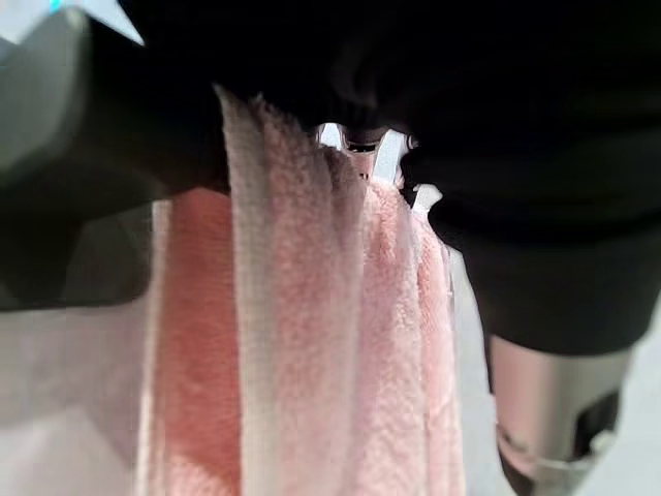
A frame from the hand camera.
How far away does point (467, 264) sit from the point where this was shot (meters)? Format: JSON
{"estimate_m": 0.093}
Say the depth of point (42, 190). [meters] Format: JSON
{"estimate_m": 0.083}
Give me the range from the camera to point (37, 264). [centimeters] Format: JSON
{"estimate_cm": 9.9}
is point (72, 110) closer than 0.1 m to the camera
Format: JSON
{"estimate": true}
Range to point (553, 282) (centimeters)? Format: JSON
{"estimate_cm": 7.4}
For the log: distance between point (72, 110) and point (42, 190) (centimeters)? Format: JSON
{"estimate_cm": 3.0}
